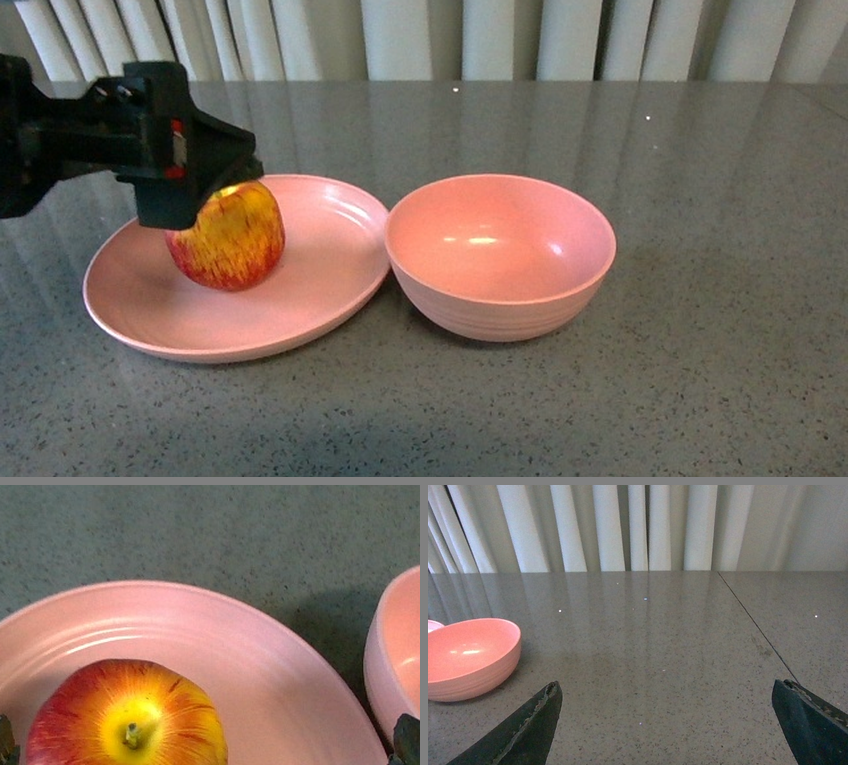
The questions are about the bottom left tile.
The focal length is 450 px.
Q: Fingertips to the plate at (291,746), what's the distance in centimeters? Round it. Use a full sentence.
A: Measured from the fingertips, the plate at (291,746) is 13 cm away.
